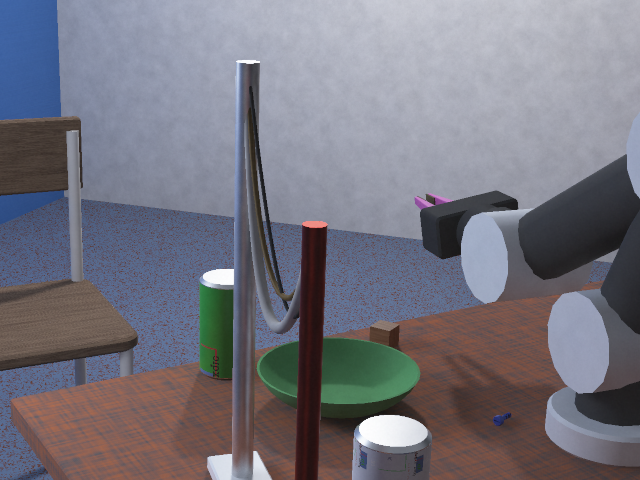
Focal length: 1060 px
Query: farther from camera: the cube at (385, 333) than pixel (575, 265)?
A) Yes
B) No
Result: A) Yes
Query: whats closer to the camera pixel (396, 440) or pixel (230, 299)
A) pixel (396, 440)
B) pixel (230, 299)
Result: A) pixel (396, 440)
Query: What's the camera's distance to the bowl at (344, 376)?
A) 28 centimetres
B) 273 centimetres
C) 60 centimetres
D) 128 centimetres
Result: D) 128 centimetres
Query: How far away does pixel (436, 221) sit from the point where this was shot?
A) 254 centimetres
B) 478 centimetres
C) 134 centimetres
Result: C) 134 centimetres
Query: How much farther than pixel (303, 279) is pixel (551, 416) from the camera?
A) 20 centimetres
B) 38 centimetres
C) 137 centimetres
D) 72 centimetres
Result: B) 38 centimetres
Query: camera to pixel (1, 342) distance pls
A) 213 centimetres
B) 69 centimetres
C) 121 centimetres
Result: A) 213 centimetres
Query: Give an estimate of the distance between the cube at (385, 333) and pixel (575, 265).
A) 29 centimetres
B) 7 centimetres
C) 15 centimetres
Result: A) 29 centimetres
